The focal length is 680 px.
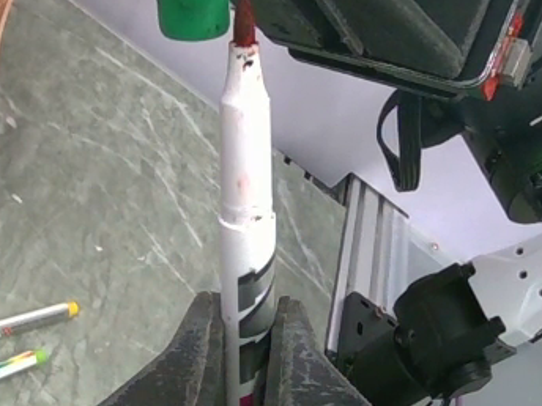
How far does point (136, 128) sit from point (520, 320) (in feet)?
1.194

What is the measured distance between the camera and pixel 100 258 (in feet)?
1.645

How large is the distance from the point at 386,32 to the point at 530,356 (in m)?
0.786

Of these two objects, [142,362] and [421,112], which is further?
[142,362]

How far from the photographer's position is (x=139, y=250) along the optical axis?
53.1 centimetres

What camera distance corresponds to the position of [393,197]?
0.826m

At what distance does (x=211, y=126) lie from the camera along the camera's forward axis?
0.699 meters

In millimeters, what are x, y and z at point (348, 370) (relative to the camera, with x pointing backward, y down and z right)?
(-575, 143, 67)

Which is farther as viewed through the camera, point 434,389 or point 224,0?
point 434,389

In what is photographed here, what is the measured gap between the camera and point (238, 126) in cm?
10.6

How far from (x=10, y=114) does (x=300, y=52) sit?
417mm

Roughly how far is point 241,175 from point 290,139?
0.693 meters

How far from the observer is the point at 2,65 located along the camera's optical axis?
0.562 metres

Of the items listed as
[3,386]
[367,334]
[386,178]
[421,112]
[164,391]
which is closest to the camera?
[164,391]

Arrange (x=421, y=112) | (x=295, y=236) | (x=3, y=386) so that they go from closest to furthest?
(x=421, y=112), (x=3, y=386), (x=295, y=236)

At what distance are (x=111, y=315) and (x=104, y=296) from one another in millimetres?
15

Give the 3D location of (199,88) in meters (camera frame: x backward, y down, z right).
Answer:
(-0.771, -0.127, -0.080)

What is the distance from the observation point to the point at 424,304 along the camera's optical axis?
0.510 m

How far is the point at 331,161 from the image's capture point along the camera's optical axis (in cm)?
80.7

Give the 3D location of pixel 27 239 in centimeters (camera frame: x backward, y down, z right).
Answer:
(-47.3, 2.6, -16.8)

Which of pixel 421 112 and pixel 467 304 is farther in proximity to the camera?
pixel 467 304

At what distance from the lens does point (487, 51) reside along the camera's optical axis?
0.144 metres
